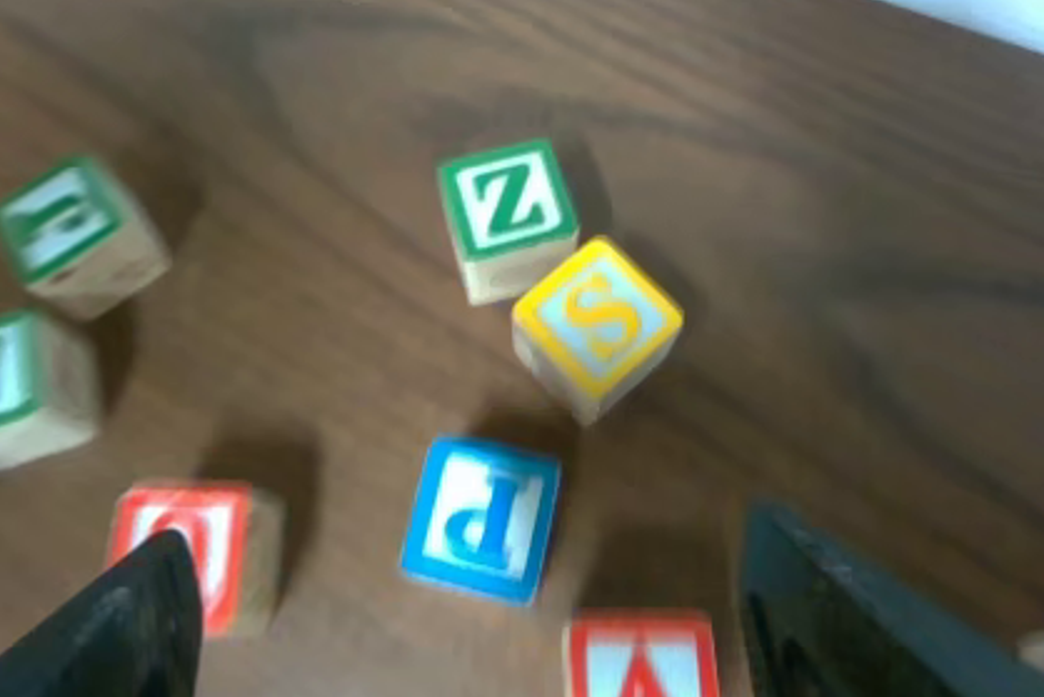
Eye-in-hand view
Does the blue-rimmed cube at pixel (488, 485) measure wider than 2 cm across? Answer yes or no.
yes
